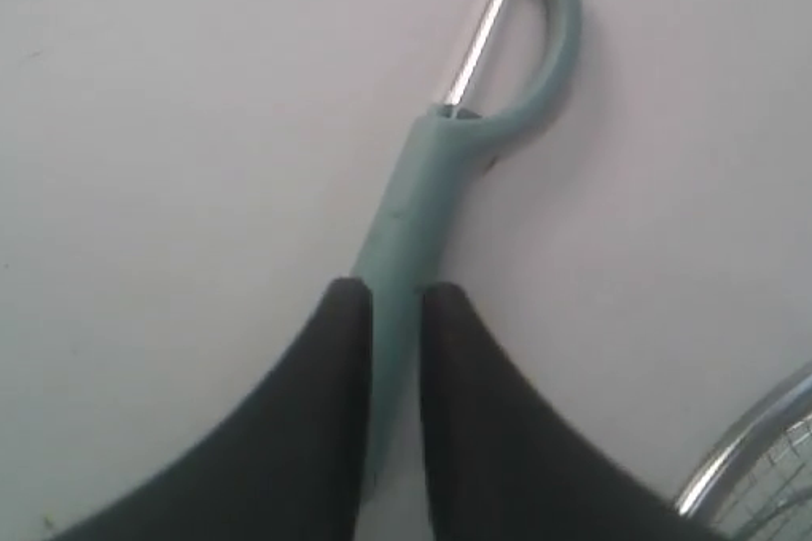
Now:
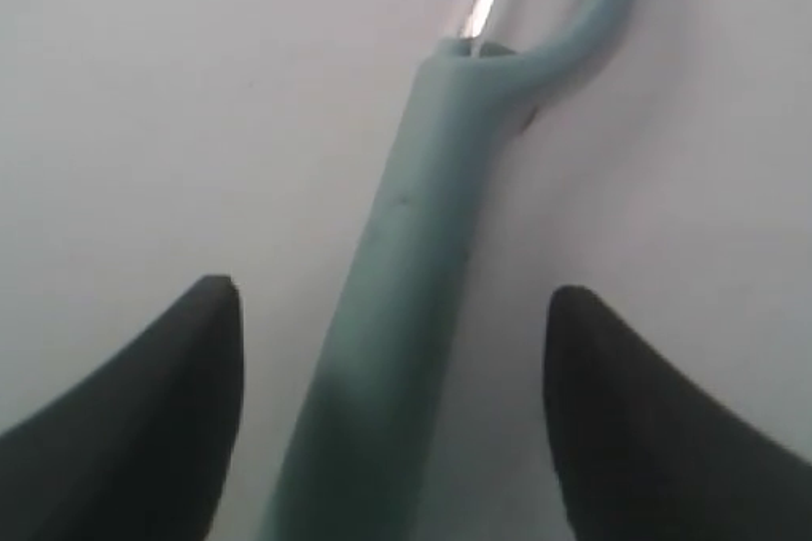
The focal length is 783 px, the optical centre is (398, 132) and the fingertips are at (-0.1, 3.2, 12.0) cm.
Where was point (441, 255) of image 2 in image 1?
[423, 255]
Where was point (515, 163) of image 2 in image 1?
[478, 196]
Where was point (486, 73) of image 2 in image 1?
[461, 129]
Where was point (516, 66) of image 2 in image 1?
[484, 124]
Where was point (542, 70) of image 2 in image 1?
[502, 128]
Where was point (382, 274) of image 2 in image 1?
[381, 264]
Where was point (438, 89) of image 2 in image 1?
[427, 138]
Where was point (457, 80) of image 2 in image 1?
[440, 132]
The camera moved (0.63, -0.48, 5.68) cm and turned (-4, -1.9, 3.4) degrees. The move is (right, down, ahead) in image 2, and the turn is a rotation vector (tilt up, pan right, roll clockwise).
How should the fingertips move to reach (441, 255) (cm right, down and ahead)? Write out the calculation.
In image 1: (423, 255)
Lens distortion: small
Without the rotation = (423, 255) rotated by (4, 1.9, -3.4) degrees = (454, 197)
Parallax in y = 197 - 255 = -58 px
Pixels from centre = 197 - 132 = 65 px
Depth = (focal length * move down - pixels from centre * move ahead) / parallax = (783 * (-0.48) - 65 * 5.68) / (-58) = (-375.84 - 369.2) / (-58) = -745.04 / (-58) = 12.8 cm
Right of the camera = (x - centre x) * depth / focal length = (441 - 398) * 12.8 / 783 = 0.7 cm
Down from the camera = (y - centre y) * depth / focal length = (255 - 132) * 12.8 / 783 = 2.0 cm
Offset = (right, down, depth) - fingertips = (0.7, 2.0, 12.8) - (-0.1, 3.2, 12.0) = (0.8, -1.2, 0.8) cm
Between the fingers? maybe
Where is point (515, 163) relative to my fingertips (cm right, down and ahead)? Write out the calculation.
In image 1: (478, 196)
Lens distortion: small
Without the rotation = (478, 196) rotated by (4, 1.9, -3.4) degrees = (506, 136)
Parallax in y = 136 - 163 = -27 px
Pixels from centre = 136 - 132 = 4 px
Depth = (focal length * move down - pixels from centre * move ahead) / parallax = (783 * (-0.48) - 4 * 5.68) / (-27) = (-375.84 - 22.72) / (-27) = -398.56 / (-27) = 14.8 cm
Right of the camera = (x - centre x) * depth / focal length = (515 - 398) * 14.8 / 783 = 2.2 cm
Down from the camera = (y - centre y) * depth / focal length = (163 - 132) * 14.8 / 783 = 0.6 cm
Offset = (right, down, depth) - fingertips = (2.2, 0.6, 14.8) - (-0.1, 3.2, 12.0) = (2.3, -2.6, 2.8) cm
Between the fingers? no
